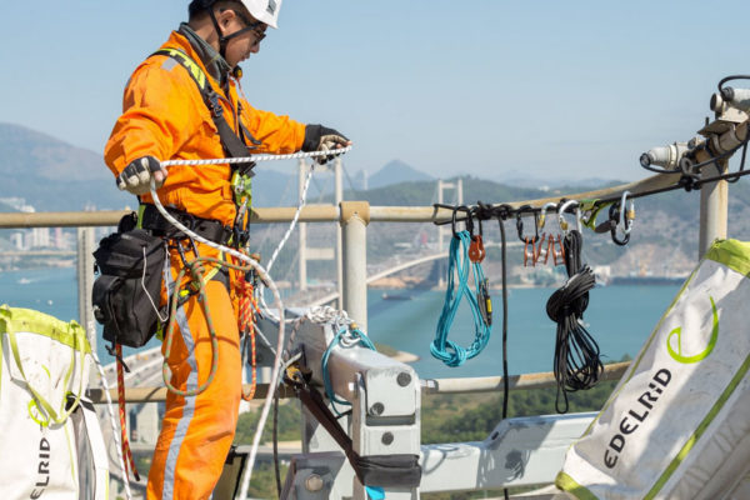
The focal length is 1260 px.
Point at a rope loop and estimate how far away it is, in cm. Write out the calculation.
Pixel: (454, 301)
Opposite edges: (458, 365), (466, 231)
Span in the image = sqrt((466 - 458)^2 + (365 - 231)^2) = 134 px
Actual span ≈ 48.8 cm
Distance = focal length * actual span / span in the image = 1260 * 48.8 / 134 = 458.9 cm
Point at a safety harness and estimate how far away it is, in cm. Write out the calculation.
Pixel: (215, 109)
Opposite edges: (175, 49), (251, 175)
Span in the image = sqrt((251 - 175)^2 + (175 - 49)^2) = 147 px
Actual span ≈ 47.5 cm
Distance = focal length * actual span / span in the image = 1260 * 47.5 / 147 = 407.1 cm
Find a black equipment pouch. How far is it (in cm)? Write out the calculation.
Pixel: (129, 285)
Opposite edges: (129, 346), (131, 215)
Span in the image = sqrt((131 - 129)^2 + (346 - 215)^2) = 131 px
Actual span ≈ 39.9 cm
Distance = focal length * actual span / span in the image = 1260 * 39.9 / 131 = 383.8 cm
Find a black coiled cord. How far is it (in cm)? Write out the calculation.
Pixel: (571, 326)
Opposite edges: (566, 410), (573, 230)
Span in the image = sqrt((573 - 566)^2 + (410 - 230)^2) = 180 px
Actual span ≈ 61.0 cm
Distance = focal length * actual span / span in the image = 1260 * 61.0 / 180 = 427.0 cm
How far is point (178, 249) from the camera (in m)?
3.960
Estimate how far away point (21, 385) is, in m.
3.576
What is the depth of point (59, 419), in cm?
365.3
